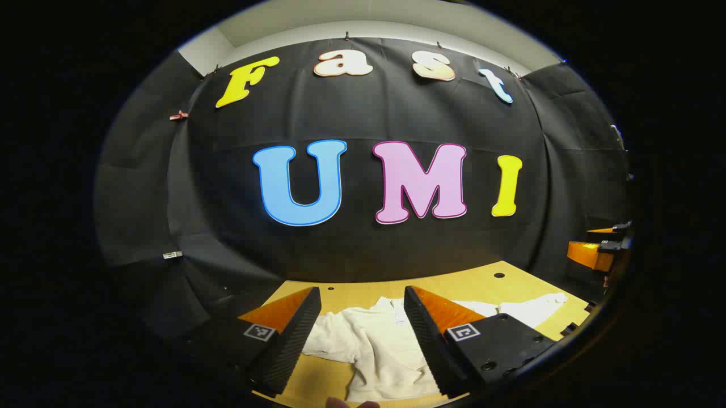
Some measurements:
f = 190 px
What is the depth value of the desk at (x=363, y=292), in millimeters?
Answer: 649 mm
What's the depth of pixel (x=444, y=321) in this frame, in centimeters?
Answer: 8.0 cm
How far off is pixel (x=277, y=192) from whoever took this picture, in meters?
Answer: 0.580 m
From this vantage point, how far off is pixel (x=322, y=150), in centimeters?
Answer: 56.8 cm
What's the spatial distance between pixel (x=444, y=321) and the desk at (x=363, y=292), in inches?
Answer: 25.4 in
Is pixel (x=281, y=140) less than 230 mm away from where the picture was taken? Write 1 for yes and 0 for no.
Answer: 0
